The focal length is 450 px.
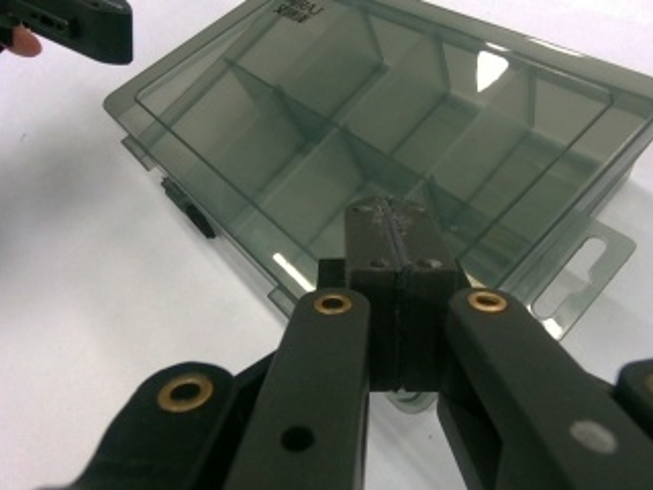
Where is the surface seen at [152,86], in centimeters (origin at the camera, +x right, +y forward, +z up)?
(-9.4, 24.4, 8.5)

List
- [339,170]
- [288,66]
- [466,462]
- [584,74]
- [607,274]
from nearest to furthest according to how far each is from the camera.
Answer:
[466,462], [607,274], [584,74], [339,170], [288,66]

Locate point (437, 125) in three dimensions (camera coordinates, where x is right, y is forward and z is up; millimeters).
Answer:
(56, 221, 60)

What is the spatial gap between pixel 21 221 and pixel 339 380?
1.107ft

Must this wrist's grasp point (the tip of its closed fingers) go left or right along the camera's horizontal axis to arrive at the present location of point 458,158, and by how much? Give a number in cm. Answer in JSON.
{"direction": "right", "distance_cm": 3.6}

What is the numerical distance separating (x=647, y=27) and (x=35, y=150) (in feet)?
1.332

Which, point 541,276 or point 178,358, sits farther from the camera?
point 178,358

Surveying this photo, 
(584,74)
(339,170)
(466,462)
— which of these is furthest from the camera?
(339,170)

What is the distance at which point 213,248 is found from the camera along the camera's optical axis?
0.242 m

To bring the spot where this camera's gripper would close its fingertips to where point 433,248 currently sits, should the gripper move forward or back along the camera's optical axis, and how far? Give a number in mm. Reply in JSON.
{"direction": "back", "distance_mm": 21}

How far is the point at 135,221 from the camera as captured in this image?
274mm

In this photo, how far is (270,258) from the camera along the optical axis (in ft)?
0.577

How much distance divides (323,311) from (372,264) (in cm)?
1.7

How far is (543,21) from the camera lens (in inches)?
8.86

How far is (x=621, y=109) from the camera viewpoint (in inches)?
5.98

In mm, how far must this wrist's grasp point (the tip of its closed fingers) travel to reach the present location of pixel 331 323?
43

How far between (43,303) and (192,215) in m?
0.123

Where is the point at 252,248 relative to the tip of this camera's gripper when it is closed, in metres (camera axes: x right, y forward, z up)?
(-0.044, 0.067, 0.005)

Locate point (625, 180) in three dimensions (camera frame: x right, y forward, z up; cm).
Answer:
(12.3, 17.5, 2.7)

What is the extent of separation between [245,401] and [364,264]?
35 mm

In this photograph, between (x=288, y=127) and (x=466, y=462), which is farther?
(x=288, y=127)

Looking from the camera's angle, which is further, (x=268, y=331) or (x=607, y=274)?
(x=268, y=331)

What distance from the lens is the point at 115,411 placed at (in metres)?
0.220

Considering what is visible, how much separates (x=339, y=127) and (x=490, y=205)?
0.232ft

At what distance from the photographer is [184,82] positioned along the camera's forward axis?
244 millimetres

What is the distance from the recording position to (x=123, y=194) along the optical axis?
0.948 ft

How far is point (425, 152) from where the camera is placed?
0.217 m
